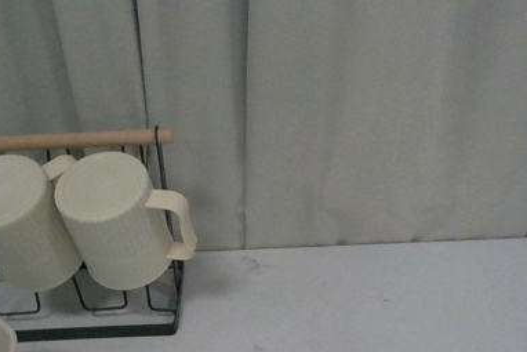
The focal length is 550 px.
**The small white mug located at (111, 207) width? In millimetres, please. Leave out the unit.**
87

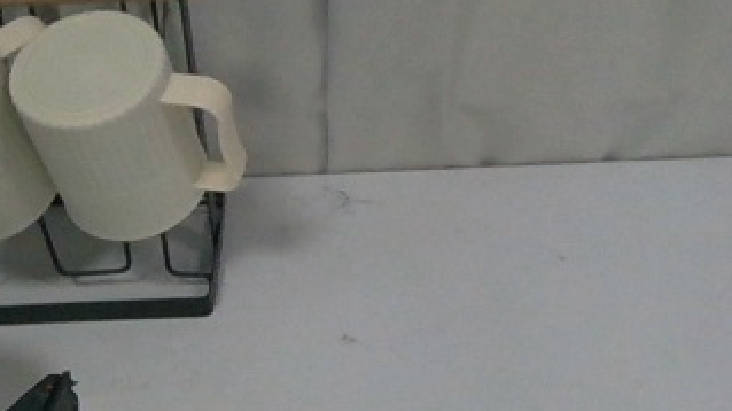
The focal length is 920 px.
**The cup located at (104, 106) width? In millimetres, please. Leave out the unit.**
88

